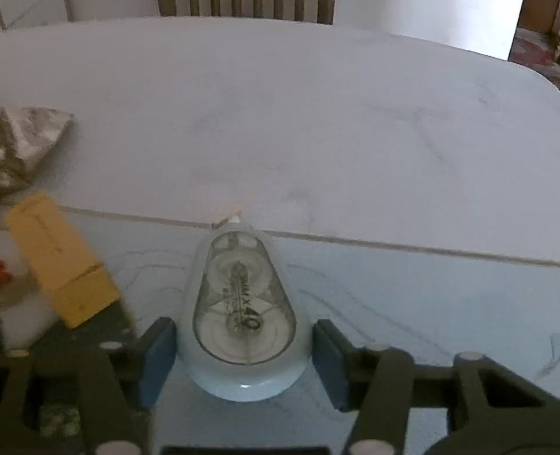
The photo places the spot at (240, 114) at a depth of 303 mm.
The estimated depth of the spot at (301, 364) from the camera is 130 mm.
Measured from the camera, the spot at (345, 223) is 237 mm away.
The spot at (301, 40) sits 384 mm from the camera.
